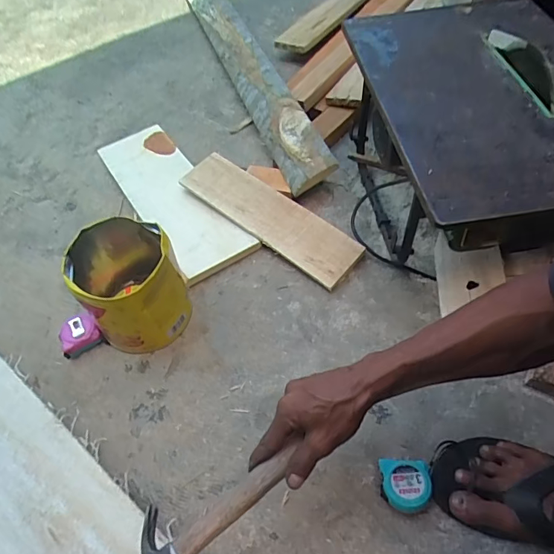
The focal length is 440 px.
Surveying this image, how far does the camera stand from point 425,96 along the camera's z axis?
0.607 m

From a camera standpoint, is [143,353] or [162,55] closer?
[143,353]

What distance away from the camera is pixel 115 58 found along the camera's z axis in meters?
1.199

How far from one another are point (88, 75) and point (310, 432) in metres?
1.132

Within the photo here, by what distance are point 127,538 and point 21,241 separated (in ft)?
1.915

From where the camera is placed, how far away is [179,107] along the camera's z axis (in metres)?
1.078

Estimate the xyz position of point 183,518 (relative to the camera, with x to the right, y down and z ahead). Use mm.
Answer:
(-118, 303, 555)

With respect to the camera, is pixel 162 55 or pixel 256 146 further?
pixel 162 55

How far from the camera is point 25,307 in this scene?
76.0 cm

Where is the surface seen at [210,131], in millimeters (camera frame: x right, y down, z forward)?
(-149, -328, 1002)

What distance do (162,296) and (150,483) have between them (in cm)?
25.0

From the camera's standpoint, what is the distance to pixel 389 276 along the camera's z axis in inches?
29.37

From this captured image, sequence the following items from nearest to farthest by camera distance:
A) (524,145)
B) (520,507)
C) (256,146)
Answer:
(520,507)
(524,145)
(256,146)

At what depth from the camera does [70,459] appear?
1.913 feet

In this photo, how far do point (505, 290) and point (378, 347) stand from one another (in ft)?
0.934

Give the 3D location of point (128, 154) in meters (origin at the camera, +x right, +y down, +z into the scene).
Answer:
(-0.315, -0.260, 0.943)

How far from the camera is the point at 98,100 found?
3.589 ft

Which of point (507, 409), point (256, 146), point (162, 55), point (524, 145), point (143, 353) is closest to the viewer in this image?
point (524, 145)

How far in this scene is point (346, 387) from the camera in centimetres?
42.9

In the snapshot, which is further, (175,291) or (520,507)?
(175,291)

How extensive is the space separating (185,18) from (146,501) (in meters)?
1.295

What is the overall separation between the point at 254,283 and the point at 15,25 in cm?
123.8

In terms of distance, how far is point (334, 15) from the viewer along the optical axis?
110.2 centimetres
